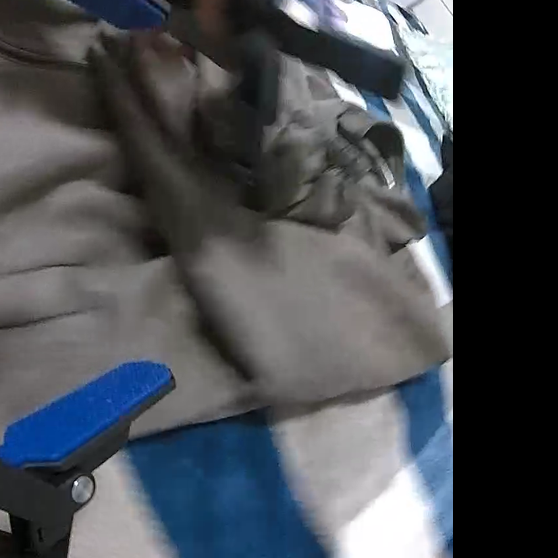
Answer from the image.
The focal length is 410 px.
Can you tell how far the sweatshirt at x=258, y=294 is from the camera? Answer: 281 mm
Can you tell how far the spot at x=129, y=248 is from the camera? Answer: 245 mm
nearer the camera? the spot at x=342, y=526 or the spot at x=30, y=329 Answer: the spot at x=30, y=329
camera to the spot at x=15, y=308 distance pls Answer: 184 mm
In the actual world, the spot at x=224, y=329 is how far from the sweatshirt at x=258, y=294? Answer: 37 mm
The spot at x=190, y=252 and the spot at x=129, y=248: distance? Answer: 42 mm
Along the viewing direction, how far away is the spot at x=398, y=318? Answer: 407 mm
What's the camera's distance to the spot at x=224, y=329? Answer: 266 mm
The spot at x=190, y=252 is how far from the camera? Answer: 265 mm
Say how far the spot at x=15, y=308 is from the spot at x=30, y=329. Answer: 13 mm
